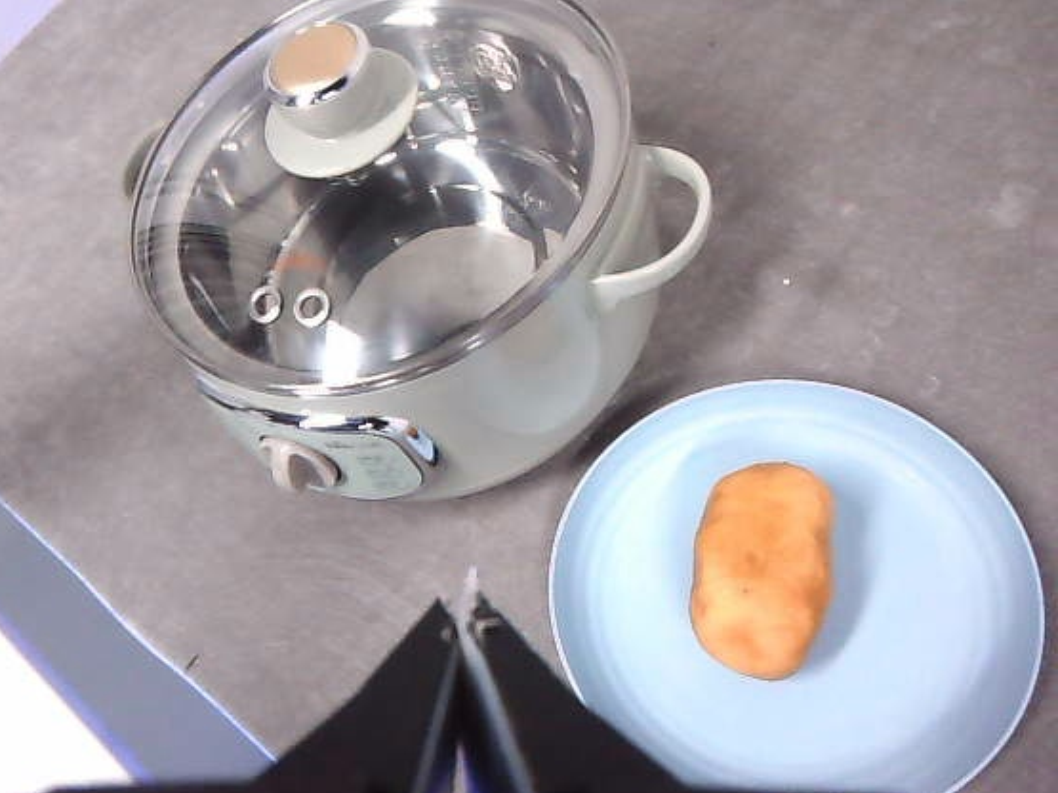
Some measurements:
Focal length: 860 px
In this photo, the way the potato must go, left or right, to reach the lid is left.
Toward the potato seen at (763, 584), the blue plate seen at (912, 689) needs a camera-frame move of 6.8 cm left, 4.6 cm up and 1.7 cm back.
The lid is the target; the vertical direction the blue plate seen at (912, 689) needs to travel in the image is up.
